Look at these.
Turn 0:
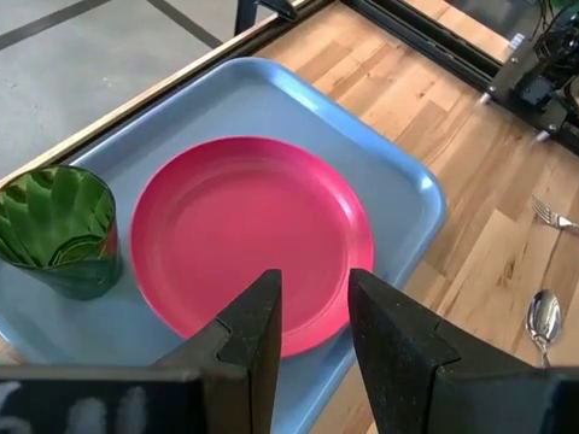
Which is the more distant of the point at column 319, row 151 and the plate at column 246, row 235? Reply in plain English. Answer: The point at column 319, row 151, by depth.
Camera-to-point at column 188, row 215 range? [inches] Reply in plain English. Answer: 16.7 in or so.
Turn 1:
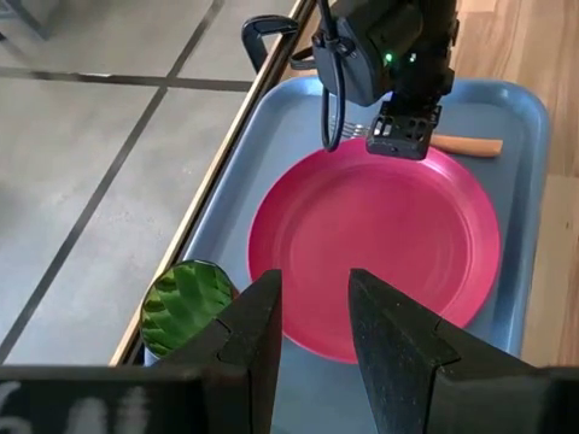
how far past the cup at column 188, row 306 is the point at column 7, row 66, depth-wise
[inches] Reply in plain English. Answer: That's about 100.1 in.
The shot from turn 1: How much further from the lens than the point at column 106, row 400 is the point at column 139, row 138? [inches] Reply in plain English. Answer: Something like 78.5 in.
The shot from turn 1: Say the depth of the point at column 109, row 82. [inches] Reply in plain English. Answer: Roughly 94.6 in from the viewpoint.
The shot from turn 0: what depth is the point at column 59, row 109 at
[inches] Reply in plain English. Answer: It's roughly 58.3 in from the lens.
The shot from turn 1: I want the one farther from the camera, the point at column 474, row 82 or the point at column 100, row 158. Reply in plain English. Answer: It's the point at column 100, row 158.
